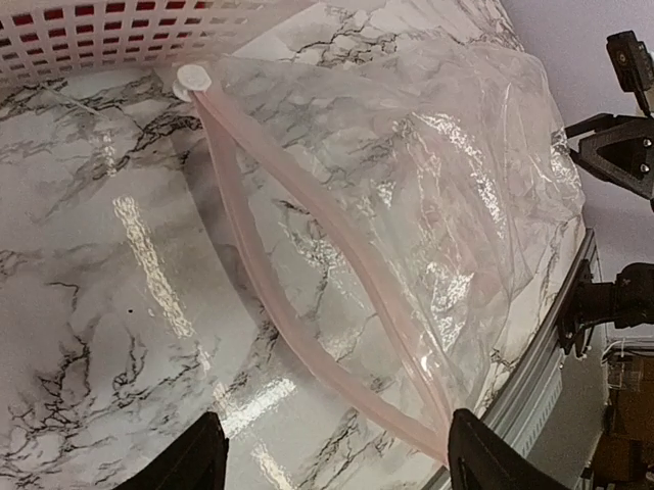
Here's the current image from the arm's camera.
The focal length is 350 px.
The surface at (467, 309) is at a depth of 0.281 m.
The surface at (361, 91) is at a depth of 0.236 m.
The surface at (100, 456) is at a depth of 0.120 m.
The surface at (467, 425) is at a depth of 0.080 m.
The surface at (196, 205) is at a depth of 0.163 m.
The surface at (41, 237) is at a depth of 0.118 m.
